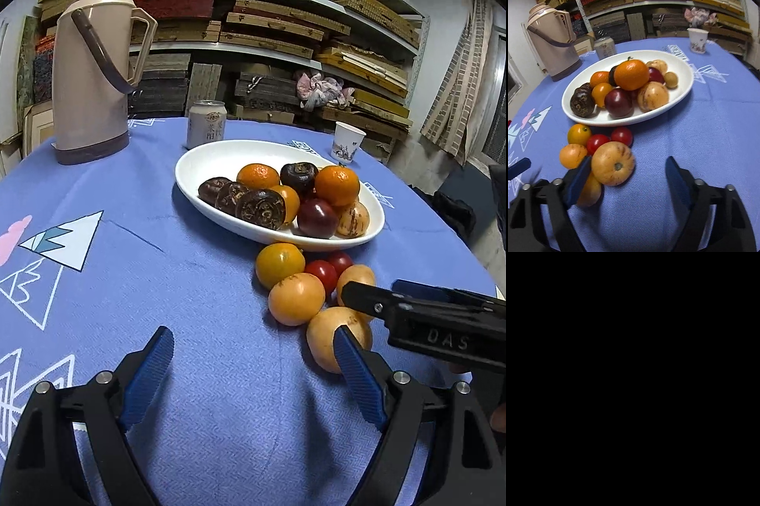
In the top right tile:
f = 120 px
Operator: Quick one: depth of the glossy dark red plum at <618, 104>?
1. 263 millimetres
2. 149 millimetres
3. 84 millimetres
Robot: 2
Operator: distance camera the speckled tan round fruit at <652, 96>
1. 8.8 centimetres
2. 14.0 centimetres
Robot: 2
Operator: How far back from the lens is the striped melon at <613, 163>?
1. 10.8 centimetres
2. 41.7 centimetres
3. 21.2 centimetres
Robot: 1
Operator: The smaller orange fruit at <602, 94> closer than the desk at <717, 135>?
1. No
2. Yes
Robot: 1
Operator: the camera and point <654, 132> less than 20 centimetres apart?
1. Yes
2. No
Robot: 1
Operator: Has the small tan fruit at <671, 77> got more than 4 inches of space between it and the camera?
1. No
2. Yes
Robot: 2
